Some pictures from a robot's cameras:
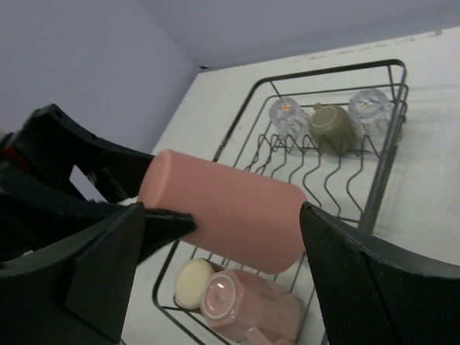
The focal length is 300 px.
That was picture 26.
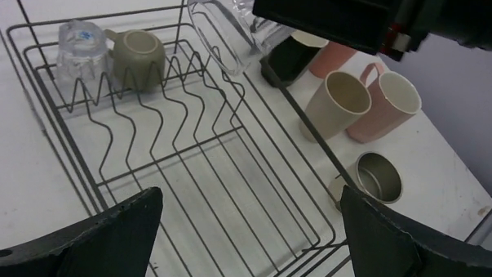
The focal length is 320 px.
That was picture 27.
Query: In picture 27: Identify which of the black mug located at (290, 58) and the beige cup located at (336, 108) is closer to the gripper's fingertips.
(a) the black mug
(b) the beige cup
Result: (b)
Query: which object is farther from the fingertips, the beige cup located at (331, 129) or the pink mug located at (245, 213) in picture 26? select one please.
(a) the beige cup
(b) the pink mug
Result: (a)
